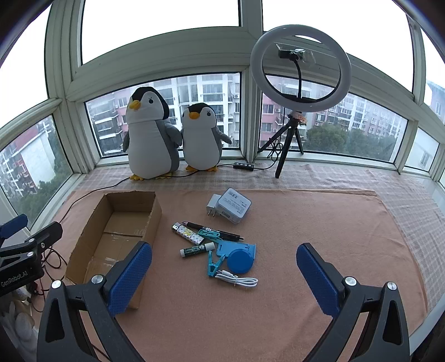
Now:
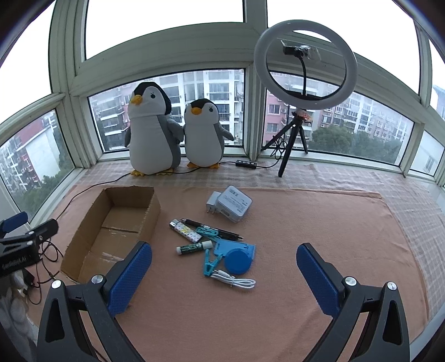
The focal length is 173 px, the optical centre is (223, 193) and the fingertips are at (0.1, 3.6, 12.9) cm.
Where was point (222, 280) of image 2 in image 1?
[226, 280]
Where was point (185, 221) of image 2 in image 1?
[186, 224]
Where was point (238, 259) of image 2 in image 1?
[240, 259]
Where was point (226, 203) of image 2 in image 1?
[226, 205]
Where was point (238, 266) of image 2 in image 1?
[241, 266]
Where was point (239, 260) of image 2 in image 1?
[241, 260]
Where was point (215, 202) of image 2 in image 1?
[216, 204]
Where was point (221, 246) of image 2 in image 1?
[223, 247]
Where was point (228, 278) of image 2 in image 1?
[232, 278]
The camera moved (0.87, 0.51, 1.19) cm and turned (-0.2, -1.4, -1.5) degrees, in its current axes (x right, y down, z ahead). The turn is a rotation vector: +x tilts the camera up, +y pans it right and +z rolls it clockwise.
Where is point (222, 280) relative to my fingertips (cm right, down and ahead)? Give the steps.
Match in image 1: (226, 280)
Lens distortion: small
Without the rotation = (226, 280) rotated by (0.2, 1.4, 1.5) degrees = (228, 279)
Shift in x = 228 - 222 = 6 px, too small to triangulate
Depth: about 27.0 cm
Right of the camera: about -0.2 cm
Down from the camera: about 15.0 cm
Offset = (right, down, depth) - fingertips = (-0.2, 15.0, 27.0) - (0.1, 3.6, 12.9) = (-0.3, 11.4, 14.1) cm
If I closed now, would that point be between the fingertips? no
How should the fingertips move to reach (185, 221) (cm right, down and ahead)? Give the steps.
Match in image 1: (186, 224)
Lens distortion: small
Without the rotation = (186, 224) rotated by (0.2, 1.4, 1.5) degrees = (190, 222)
Shift in x = 190 - 185 = 5 px, too small to triangulate
Depth: about 37.8 cm
Right of the camera: about -8.6 cm
Down from the camera: about 6.3 cm
Offset = (right, down, depth) - fingertips = (-8.6, 6.3, 37.8) - (0.1, 3.6, 12.9) = (-8.7, 2.7, 24.9) cm
If I closed now, would that point be between the fingertips? no
